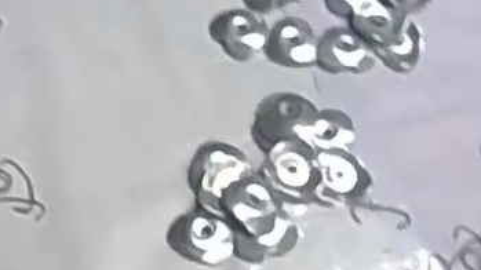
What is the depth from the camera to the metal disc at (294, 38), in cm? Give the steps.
Edge pixels: (266, 42), (316, 42)
Actual span across the view ≈ 3.3 cm
Apparent span = 316 - 266 = 50 px
Focal length ≈ 880 px
Distance = focal length · actual span / apparent span = 880 · 3.3 / 50 = 58.1 cm
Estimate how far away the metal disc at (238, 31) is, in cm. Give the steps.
Edge pixels: (219, 12), (259, 52)
Actual span across the view ≈ 3.7 cm
Apparent span = √((259 - 219)² + (52 - 12)²) = 57 px
Distance = focal length · actual span / apparent span = 880 · 3.7 / 57 = 57.1 cm
